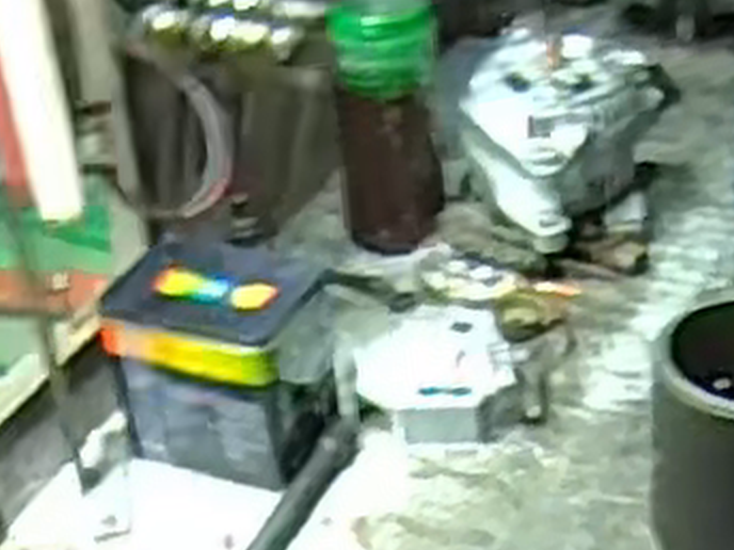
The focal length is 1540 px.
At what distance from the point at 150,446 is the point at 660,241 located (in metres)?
0.44

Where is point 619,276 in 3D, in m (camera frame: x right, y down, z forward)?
(0.189, 0.001, 1.152)

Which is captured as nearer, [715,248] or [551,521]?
[551,521]

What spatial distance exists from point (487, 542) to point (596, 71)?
0.40m

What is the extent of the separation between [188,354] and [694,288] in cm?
39.7

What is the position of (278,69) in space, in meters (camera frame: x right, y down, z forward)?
(-0.056, -0.130, 0.974)

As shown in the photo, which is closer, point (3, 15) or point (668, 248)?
point (3, 15)

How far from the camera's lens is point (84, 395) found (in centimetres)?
104.5

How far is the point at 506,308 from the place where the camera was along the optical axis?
43.71 inches

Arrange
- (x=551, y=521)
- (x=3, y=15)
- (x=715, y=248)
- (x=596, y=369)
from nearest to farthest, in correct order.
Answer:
(x=3, y=15), (x=551, y=521), (x=596, y=369), (x=715, y=248)

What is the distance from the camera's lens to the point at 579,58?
3.847 ft

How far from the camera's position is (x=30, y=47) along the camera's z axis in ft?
2.54

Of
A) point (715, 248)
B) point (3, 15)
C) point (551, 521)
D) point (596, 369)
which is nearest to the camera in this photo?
point (3, 15)

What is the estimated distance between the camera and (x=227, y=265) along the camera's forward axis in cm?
102.4

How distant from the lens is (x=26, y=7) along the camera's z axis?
2.504 ft

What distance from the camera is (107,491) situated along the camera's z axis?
39.85 inches

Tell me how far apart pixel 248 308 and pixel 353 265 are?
25.2cm

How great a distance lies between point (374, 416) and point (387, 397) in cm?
1.6

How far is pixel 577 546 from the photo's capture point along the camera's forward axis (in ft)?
3.06

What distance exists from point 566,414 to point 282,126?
27.4 cm

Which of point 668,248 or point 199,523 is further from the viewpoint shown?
point 668,248

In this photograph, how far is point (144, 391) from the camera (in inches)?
40.00

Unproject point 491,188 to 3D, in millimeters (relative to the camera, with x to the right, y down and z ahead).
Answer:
(94, -65, 1159)
